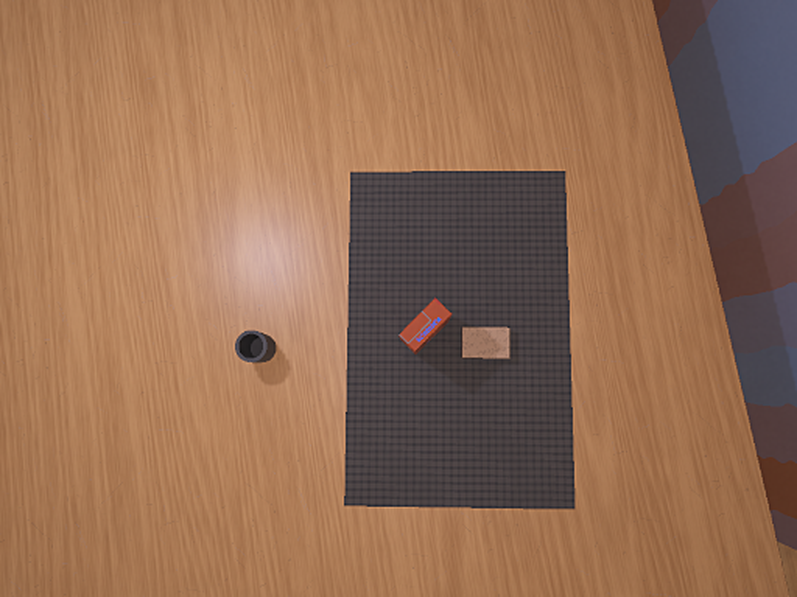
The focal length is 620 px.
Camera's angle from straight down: 8 degrees
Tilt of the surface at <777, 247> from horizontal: 90 degrees
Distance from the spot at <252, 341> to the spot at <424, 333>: 243 millimetres
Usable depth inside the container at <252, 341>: 51 millimetres
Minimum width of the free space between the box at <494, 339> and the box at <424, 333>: 19 millimetres
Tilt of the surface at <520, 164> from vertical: 89 degrees
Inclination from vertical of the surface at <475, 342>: 90 degrees
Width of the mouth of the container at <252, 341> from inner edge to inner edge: 31 millimetres
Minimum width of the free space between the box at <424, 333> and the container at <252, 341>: 164 millimetres
